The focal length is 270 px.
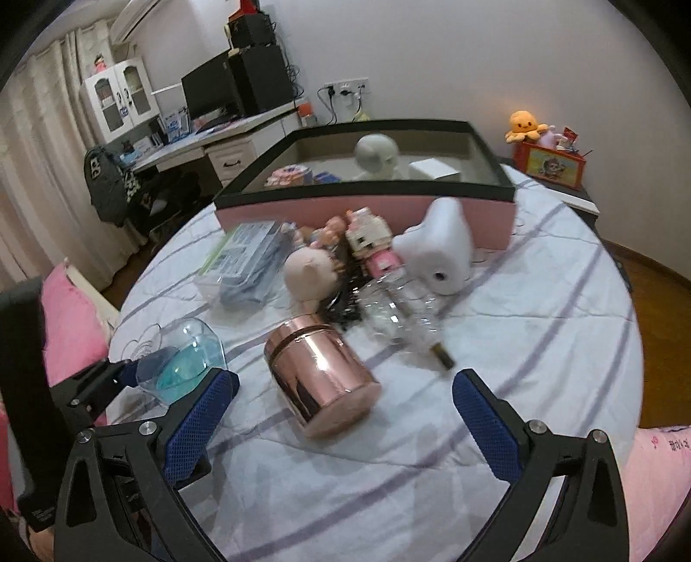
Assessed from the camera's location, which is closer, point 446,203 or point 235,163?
point 446,203

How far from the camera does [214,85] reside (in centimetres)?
108.2

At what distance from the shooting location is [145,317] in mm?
221

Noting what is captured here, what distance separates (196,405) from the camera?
3.03 inches

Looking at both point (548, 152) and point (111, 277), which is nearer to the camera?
point (548, 152)

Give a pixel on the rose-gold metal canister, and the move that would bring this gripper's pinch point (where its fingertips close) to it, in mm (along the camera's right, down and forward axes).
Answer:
[321,376], offset (-9, -1, -15)

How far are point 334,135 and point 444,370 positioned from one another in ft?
1.246

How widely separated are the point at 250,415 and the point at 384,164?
235mm

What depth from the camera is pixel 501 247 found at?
0.643ft

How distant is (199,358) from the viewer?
0.502 feet

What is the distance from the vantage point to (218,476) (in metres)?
0.119

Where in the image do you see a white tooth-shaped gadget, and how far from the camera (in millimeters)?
[440,255], 154 millimeters

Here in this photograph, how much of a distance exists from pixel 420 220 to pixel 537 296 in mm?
111

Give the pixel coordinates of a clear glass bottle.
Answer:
(397, 311)

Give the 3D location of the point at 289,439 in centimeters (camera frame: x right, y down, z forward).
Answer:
(-2.8, 7.9, 13.2)

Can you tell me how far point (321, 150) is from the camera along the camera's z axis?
389mm

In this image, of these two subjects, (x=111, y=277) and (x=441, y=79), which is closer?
(x=441, y=79)

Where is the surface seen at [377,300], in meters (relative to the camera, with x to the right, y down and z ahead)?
(0.025, 0.002, 0.176)

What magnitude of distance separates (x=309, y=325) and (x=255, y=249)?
10.1cm

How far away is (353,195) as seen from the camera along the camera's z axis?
20.1cm
